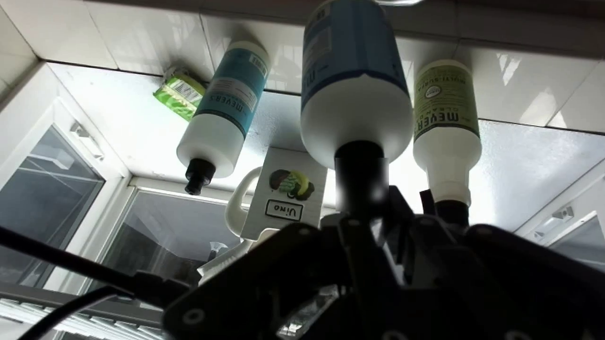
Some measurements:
Looking through the camera, the point at (185, 24) is about 43.4 cm away.
Checking the point at (181, 200) against the point at (47, 62), the one with less depth is the point at (47, 62).
The direct distance between the point at (185, 24) and the point at (116, 206) works out to 49.4 cm.
The point at (242, 34) lies at roughly 43.1 cm from the camera.
The point at (411, 170) and the point at (116, 206) differ in depth, and the closer of them is the point at (411, 170).
The scene depth at the point at (85, 174) is 70.0 cm.
